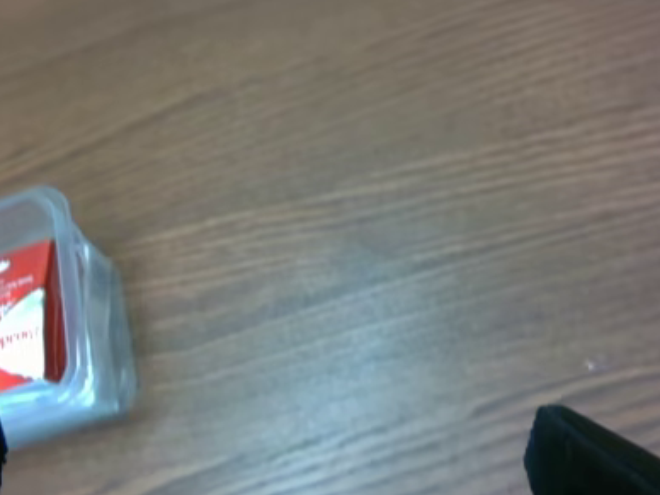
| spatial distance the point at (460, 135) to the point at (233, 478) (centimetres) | 28 |
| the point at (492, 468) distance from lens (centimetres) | 32 |
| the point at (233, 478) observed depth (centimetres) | 33 |
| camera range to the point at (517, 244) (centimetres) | 37 |
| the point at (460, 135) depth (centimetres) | 41 |
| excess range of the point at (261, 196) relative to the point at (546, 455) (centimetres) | 31 |
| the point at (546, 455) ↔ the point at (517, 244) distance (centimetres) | 29 |
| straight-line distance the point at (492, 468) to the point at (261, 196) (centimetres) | 23 |
